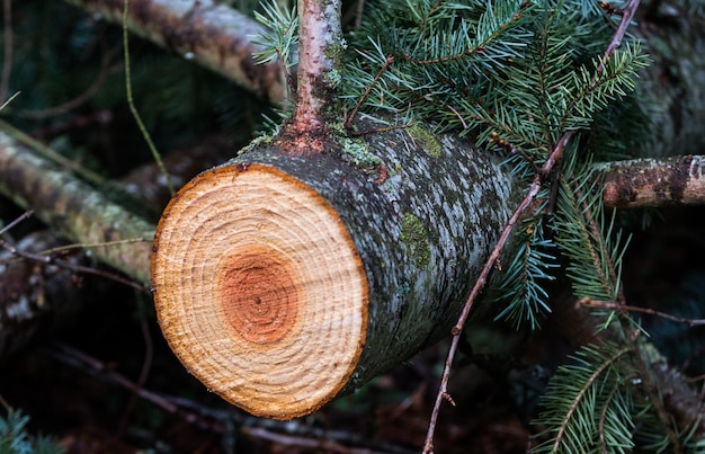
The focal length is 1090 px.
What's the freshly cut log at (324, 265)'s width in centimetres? Maybe 20.2 cm.
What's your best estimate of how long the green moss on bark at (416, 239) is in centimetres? Maybe 4.6 cm.
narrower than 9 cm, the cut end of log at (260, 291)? No.
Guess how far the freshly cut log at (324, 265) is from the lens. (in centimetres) The depth is 84.3 cm.
